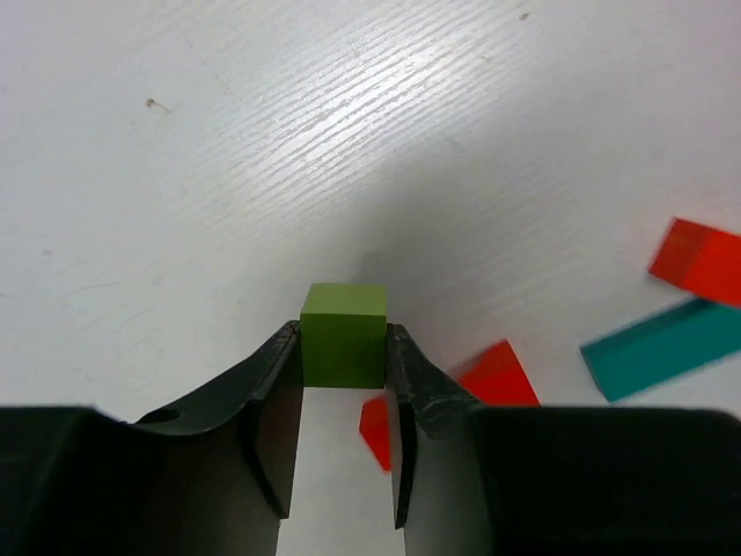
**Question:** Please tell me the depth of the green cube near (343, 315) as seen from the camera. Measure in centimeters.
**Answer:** 13.0 cm

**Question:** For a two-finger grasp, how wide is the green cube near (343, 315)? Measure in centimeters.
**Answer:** 2.4 cm

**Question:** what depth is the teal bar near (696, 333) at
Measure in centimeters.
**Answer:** 18.5 cm

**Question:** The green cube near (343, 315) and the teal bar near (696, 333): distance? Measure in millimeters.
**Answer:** 153 mm

